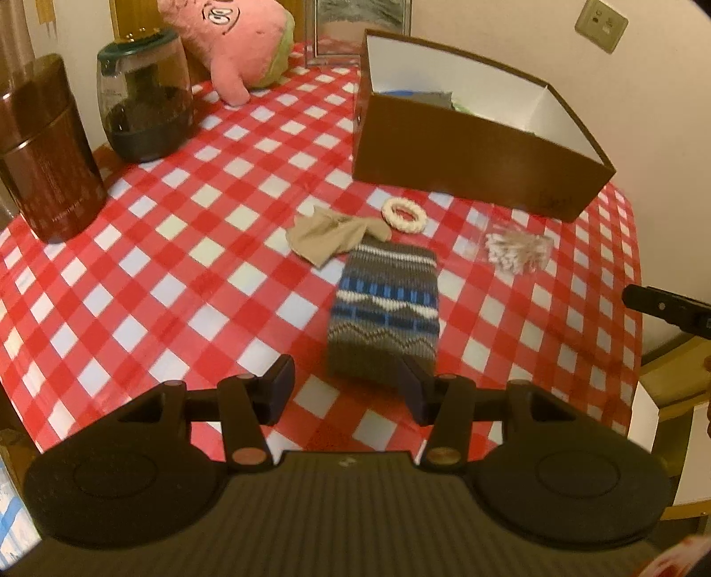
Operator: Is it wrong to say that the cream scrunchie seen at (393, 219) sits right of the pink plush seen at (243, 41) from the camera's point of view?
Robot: no
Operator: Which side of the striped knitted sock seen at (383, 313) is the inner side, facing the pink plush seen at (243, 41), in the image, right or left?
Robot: left
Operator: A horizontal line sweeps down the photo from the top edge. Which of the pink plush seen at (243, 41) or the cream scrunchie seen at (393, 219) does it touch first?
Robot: the pink plush
